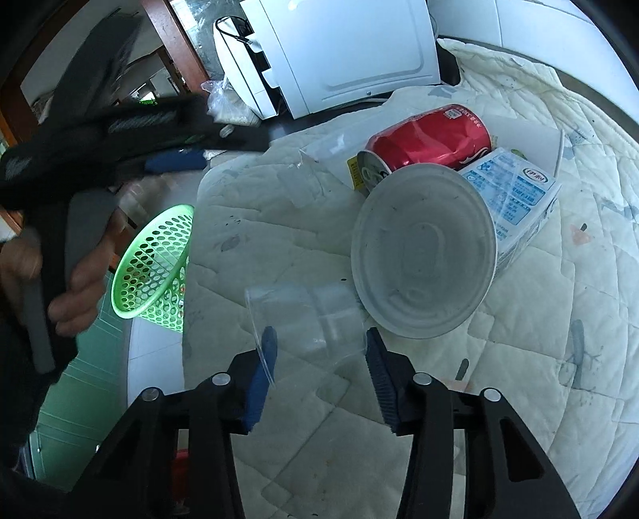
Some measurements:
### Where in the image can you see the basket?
(154,272)

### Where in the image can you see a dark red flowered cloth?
not in the image

